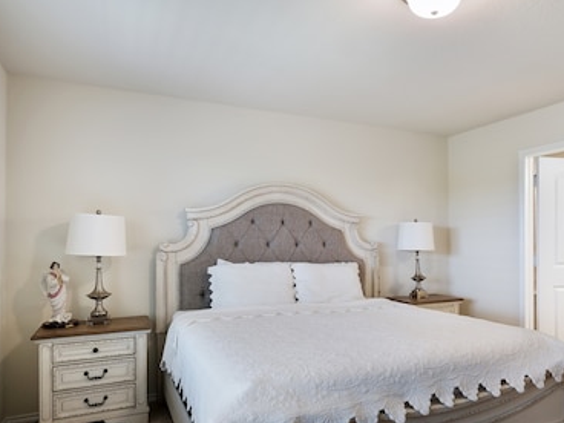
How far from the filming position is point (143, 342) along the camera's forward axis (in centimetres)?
295

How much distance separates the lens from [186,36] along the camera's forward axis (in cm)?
264

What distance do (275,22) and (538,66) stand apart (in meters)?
1.74

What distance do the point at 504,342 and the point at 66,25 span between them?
2.82m

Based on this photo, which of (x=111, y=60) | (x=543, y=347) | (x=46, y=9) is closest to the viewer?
(x=543, y=347)

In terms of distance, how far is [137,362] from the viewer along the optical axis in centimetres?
293

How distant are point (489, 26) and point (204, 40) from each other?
1.59 metres

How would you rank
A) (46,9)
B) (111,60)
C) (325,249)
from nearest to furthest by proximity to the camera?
(46,9)
(111,60)
(325,249)

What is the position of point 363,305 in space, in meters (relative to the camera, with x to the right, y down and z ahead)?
(0.64, 0.73, 3.20)

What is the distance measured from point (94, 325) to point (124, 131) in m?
1.46

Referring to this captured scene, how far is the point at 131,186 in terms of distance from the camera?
3.54 meters

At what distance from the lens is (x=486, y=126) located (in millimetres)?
4129

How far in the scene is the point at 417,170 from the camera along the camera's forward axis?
447cm

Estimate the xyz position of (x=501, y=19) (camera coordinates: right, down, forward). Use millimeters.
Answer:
(1145, -988, 2186)

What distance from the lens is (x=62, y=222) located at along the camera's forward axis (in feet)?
11.0

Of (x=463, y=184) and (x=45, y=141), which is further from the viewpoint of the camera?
(x=463, y=184)

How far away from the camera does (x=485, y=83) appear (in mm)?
3064

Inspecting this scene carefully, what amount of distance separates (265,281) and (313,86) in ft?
4.91

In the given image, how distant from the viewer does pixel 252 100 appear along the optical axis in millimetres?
3660

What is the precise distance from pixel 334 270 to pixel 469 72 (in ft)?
5.91

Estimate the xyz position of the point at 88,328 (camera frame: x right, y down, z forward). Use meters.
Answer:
(-1.21, 0.76, 2.92)

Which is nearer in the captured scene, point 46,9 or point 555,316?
point 46,9

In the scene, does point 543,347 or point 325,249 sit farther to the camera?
point 325,249
